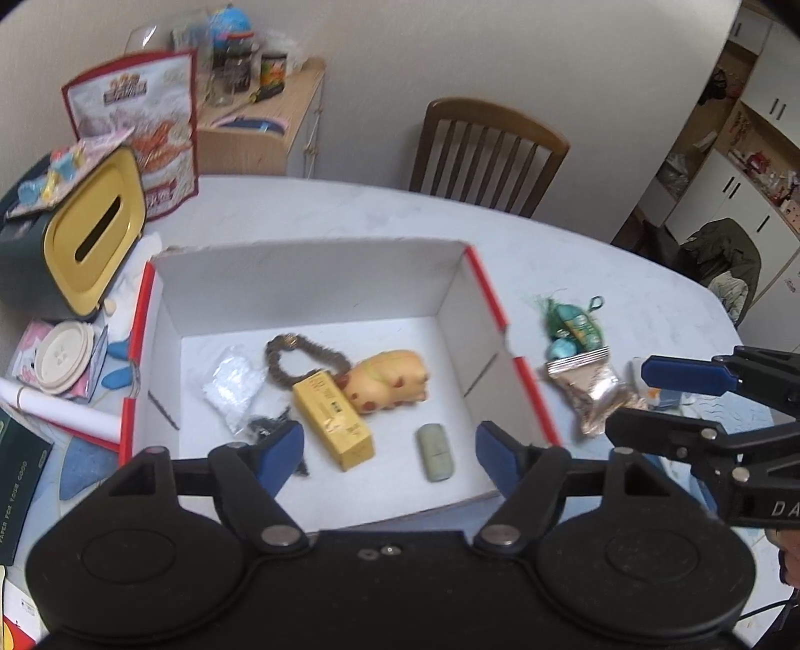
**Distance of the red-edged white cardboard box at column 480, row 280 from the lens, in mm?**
302 mm.

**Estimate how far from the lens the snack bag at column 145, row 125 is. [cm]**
30.9 cm.

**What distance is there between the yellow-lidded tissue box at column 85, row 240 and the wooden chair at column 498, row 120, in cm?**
101.4 cm.

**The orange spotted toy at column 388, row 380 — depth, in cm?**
29.7 cm.

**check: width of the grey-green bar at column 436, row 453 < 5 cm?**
Yes.

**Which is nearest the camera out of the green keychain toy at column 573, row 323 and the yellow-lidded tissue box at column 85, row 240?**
The yellow-lidded tissue box.

